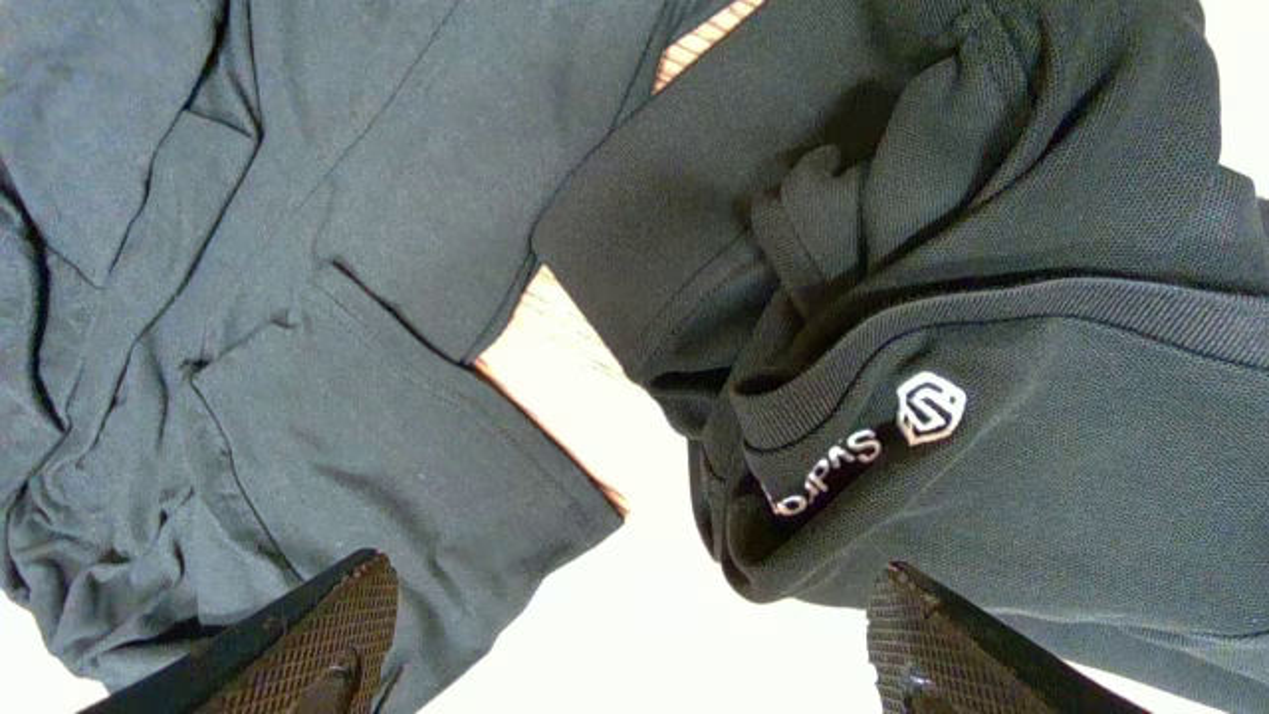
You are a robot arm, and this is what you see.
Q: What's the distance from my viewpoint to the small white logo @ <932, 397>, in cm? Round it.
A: around 14 centimetres
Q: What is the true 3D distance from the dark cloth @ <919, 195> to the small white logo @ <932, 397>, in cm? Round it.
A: around 5 centimetres
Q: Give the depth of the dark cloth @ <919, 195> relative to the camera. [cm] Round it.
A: around 15 centimetres
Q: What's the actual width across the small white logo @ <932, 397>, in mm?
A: around 15 millimetres
